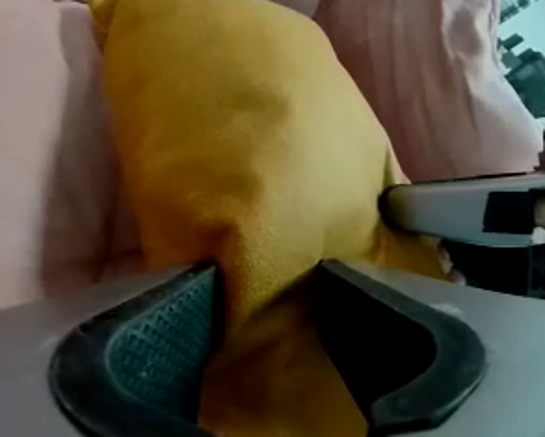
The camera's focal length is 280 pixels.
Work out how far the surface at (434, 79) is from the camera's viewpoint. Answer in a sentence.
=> Judging by eye, the surface at (434, 79) is 0.221 m from the camera.
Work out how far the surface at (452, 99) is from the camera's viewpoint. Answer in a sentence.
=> Judging by eye, the surface at (452, 99) is 0.217 m from the camera.
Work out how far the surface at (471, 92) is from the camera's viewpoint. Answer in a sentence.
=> Judging by eye, the surface at (471, 92) is 0.208 m from the camera.
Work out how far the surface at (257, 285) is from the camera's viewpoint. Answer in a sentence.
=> Judging by eye, the surface at (257, 285) is 0.101 m from the camera.
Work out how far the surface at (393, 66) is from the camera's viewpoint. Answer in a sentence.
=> Judging by eye, the surface at (393, 66) is 0.239 m from the camera.
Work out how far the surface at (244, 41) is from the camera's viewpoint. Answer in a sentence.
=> Judging by eye, the surface at (244, 41) is 0.107 m from the camera.
